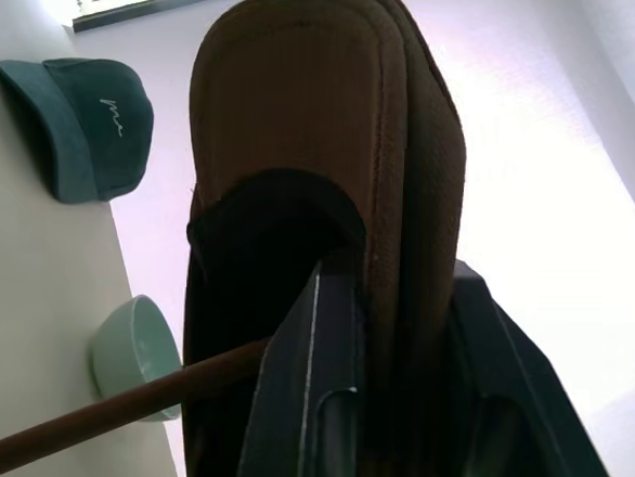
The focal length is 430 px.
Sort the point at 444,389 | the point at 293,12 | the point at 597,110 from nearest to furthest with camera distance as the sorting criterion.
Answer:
the point at 444,389
the point at 293,12
the point at 597,110

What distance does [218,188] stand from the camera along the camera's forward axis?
132 millimetres

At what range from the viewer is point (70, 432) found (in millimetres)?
91

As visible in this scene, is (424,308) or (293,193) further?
(293,193)

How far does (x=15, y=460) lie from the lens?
0.282ft

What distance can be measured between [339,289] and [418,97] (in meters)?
0.04

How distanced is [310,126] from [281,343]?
0.06 m

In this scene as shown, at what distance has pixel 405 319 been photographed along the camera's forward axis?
0.07 m

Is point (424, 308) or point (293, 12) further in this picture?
point (293, 12)

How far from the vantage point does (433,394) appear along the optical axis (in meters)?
0.07

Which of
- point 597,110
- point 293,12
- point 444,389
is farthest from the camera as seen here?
point 597,110

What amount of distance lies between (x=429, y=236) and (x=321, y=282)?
0.02 meters

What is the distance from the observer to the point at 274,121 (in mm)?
115

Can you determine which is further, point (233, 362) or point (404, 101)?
point (233, 362)

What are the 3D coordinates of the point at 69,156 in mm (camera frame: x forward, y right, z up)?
(433, -252, 83)

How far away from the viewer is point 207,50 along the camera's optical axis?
4.70 inches

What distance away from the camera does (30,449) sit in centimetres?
8.9

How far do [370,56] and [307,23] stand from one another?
26 mm

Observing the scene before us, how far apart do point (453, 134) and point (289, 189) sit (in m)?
0.06

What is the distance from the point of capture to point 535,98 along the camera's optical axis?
86.9cm

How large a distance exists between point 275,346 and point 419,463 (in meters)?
0.03

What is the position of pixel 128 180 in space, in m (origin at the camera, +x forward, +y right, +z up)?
(0.514, -0.228, 0.070)

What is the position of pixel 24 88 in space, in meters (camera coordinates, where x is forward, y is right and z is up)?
(0.406, -0.281, 0.144)
